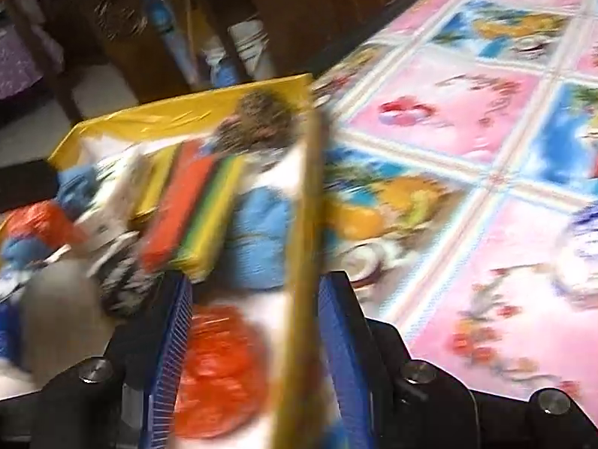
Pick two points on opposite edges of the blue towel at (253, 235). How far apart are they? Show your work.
Actual span ≈ 5.8 cm
Opposite edges: (248, 289), (259, 187)
Span in the image = sqrt((259 - 248)^2 + (289 - 187)^2) = 103 px
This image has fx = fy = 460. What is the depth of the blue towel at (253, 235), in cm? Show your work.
Depth = focal length * actual span / span in the image = 460 * 5.8 / 103 = 25.9 cm
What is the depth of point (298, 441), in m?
0.18
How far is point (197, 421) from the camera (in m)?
0.18
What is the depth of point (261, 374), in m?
0.20
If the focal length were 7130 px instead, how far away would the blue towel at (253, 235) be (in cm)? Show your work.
Depth = focal length * actual span / span in the image = 7130 * 5.8 / 103 = 401.5 cm
